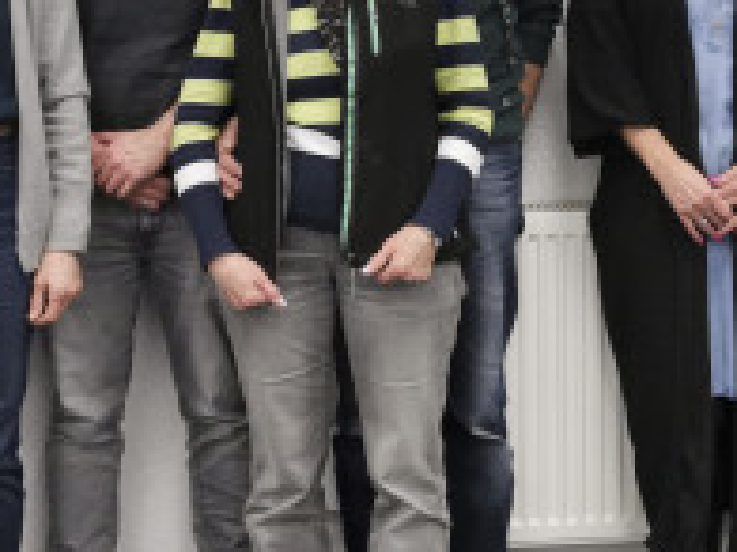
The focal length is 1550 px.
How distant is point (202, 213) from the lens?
2.09 meters

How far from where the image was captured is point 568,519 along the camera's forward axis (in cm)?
268

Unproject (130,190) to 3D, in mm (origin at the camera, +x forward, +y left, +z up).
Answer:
(2246, 346, 124)

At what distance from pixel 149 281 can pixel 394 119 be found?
0.53 metres

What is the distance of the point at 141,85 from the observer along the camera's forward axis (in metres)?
2.25

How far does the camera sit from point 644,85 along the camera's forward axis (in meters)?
2.37

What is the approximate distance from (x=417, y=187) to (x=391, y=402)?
0.30 m

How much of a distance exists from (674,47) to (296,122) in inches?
24.2

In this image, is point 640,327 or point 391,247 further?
point 640,327

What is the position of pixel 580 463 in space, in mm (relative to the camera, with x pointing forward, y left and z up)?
(2658, -355, -312)

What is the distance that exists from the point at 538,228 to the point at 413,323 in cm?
54

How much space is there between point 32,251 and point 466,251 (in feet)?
1.98

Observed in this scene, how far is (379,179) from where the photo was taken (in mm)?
2069

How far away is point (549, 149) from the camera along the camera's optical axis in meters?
2.69

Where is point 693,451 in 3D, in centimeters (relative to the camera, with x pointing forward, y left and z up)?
(241, -50, -27)

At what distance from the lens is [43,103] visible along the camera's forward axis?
2138 mm

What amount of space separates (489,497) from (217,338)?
0.48 m

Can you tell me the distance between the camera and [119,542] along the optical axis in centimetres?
269

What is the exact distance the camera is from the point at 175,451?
2667 mm
